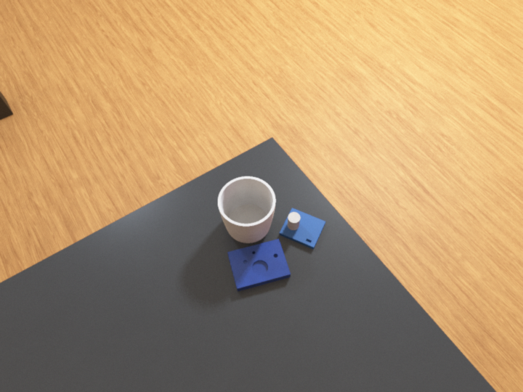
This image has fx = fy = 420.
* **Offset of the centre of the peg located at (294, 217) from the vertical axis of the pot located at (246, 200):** 0.088 metres
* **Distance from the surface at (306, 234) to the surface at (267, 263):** 0.097 metres
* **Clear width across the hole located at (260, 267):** 0.029 metres
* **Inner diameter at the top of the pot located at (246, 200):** 0.095 metres
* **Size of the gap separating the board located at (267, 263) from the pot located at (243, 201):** 0.010 metres
